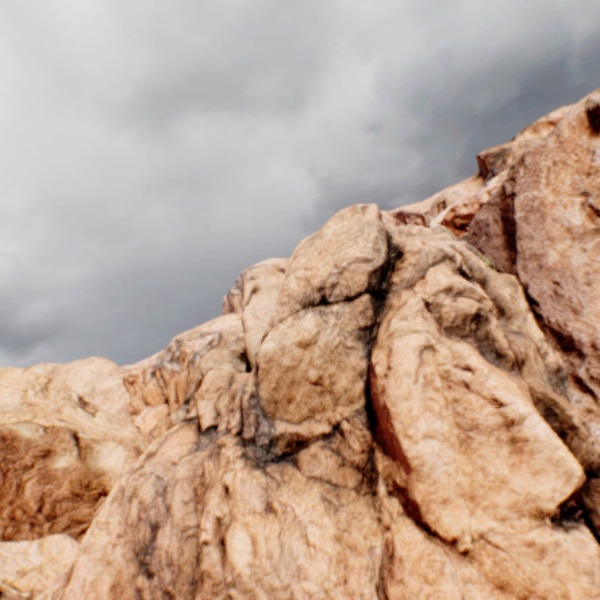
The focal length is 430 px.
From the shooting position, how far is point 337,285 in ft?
24.7

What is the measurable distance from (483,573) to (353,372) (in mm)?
3279

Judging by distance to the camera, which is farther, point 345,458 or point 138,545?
point 138,545

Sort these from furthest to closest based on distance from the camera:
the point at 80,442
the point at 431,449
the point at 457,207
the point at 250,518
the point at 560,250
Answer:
1. the point at 457,207
2. the point at 80,442
3. the point at 560,250
4. the point at 250,518
5. the point at 431,449

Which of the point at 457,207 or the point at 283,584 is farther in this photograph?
the point at 457,207

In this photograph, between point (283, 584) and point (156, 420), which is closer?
point (283, 584)

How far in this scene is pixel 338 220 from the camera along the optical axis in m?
8.62

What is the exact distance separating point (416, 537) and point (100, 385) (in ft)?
275

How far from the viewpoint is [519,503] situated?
4589 millimetres

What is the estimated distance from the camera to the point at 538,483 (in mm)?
4484

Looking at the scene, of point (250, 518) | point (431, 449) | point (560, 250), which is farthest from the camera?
point (560, 250)

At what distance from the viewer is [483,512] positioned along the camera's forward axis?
15.9 feet

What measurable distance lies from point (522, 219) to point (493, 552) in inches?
228

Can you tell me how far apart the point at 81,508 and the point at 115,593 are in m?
29.1

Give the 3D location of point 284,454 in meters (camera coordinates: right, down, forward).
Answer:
(-0.23, 2.67, 7.77)

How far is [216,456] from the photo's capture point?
323 inches

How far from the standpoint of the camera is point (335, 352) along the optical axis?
7.44 m

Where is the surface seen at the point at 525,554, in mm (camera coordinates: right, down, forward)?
(2324, 2601, 4433)

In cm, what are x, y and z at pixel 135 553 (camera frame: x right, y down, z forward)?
(-271, 423, 784)

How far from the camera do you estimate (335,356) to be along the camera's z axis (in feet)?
24.4

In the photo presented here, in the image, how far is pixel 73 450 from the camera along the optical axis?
34.3 meters

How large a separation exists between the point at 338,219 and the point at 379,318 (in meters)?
2.51

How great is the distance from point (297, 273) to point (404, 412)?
3.61m
